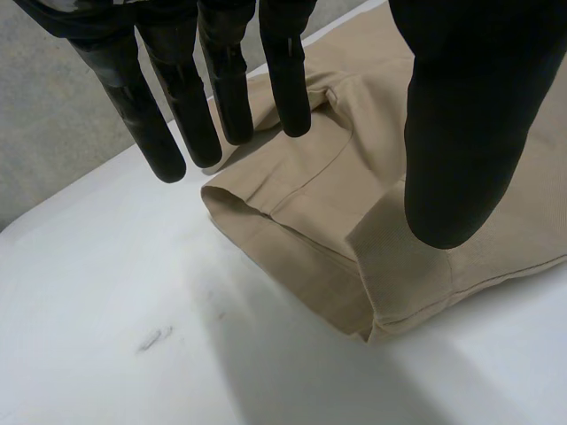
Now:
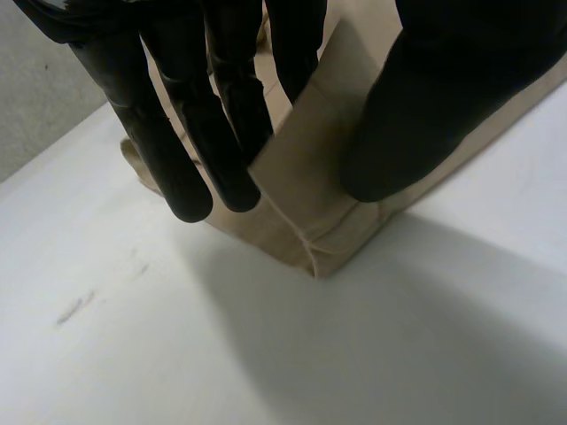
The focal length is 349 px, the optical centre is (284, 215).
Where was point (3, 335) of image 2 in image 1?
[89, 348]
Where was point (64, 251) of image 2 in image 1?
[140, 276]
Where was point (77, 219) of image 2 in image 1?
[151, 245]
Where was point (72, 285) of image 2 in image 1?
[150, 314]
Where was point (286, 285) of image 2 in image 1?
[352, 364]
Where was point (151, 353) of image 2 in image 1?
[227, 400]
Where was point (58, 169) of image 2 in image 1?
[128, 184]
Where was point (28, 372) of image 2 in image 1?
[115, 390]
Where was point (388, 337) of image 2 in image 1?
out of view
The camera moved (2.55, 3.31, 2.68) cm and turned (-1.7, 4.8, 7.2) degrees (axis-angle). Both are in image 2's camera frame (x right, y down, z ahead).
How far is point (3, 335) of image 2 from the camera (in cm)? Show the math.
Match in image 1: (89, 348)
Lens distortion: small
Corrected for the turn = (89, 348) rotated by (1.7, -4.8, -7.2) degrees = (70, 369)
Shift in x = 70 − 3 = 67 px
Pixels from centre = 70 − 284 = -214 px
Depth = (focal length × move right − pixels from centre × move ahead) ÷ shift = (349 × 2.55 − (-214) × 2.68) ÷ 67 = (889.95 − (-573.52)) ÷ 67 = 1463.47 ÷ 67 = 21.8 cm
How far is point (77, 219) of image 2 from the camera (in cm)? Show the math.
Match in image 1: (151, 245)
Lens distortion: small
Corrected for the turn = (151, 245) rotated by (1.7, -4.8, -7.2) degrees = (121, 254)
Shift in x = 121 − 77 = 44 px
Pixels from centre = 121 − 284 = -163 px
Depth = (focal length × move right − pixels from centre × move ahead) ÷ shift = (349 × 2.55 − (-163) × 2.68) ÷ 44 = (889.95 − (-436.84)) ÷ 44 = 1326.79 ÷ 44 = 30.2 cm
